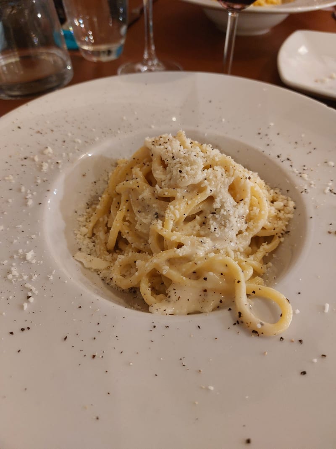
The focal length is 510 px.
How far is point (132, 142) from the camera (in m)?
0.481
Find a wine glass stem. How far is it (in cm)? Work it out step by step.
Pixel: (229, 41)
Endpoints: (227, 73), (232, 11)
Size in pixels = sqrt((232 - 227)^2 + (73 - 11)^2) = 62 px
Physical size: about 6.3 cm
Depth = focal length * physical size / size in pixels = 510 * 6.3 / 62 = 51.8 cm
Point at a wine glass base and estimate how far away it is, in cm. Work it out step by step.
Pixel: (148, 67)
Endpoints: (118, 69), (180, 65)
Size in pixels = sqrt((180 - 118)^2 + (69 - 65)^2) = 62 px
Physical size: about 7.4 cm
Depth = focal length * physical size / size in pixels = 510 * 7.4 / 62 = 60.9 cm
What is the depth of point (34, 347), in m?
0.335
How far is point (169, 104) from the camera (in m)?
0.500
